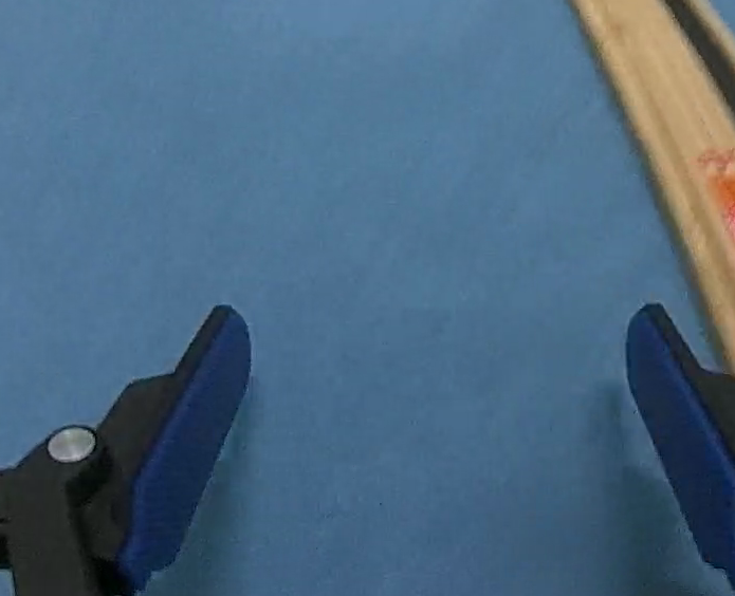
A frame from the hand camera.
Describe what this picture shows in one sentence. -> Two black gripper fingers with blue pads are held apart over a plain blue surface, with part of a light wooden object with a red-orange mark at the right edge.
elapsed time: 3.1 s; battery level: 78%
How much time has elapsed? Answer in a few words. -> 3.1 s
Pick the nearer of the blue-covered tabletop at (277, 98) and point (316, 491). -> Point (316, 491).
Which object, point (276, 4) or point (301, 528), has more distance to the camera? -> Point (276, 4).
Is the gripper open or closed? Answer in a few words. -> It is open.
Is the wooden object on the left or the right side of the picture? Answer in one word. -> Right
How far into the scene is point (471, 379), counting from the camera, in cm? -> 13.5cm.
